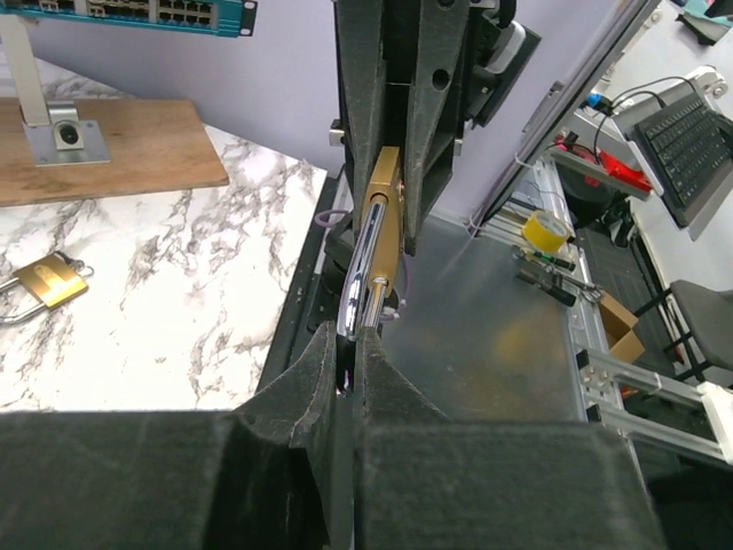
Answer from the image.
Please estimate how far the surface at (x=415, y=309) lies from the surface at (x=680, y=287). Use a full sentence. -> The straight-line distance between the surface at (x=415, y=309) and the surface at (x=680, y=287) is 67.3 inches.
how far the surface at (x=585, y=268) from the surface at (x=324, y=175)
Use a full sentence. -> The surface at (x=324, y=175) lies at a distance from the surface at (x=585, y=268) of about 24.4 inches.
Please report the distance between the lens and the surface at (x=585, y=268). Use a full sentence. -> The depth of the surface at (x=585, y=268) is 39.8 inches.
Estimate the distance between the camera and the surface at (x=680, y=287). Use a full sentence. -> The surface at (x=680, y=287) has a depth from the camera of 75.1 inches.
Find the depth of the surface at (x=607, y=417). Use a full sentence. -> From the look of it, the surface at (x=607, y=417) is 29.0 inches from the camera.
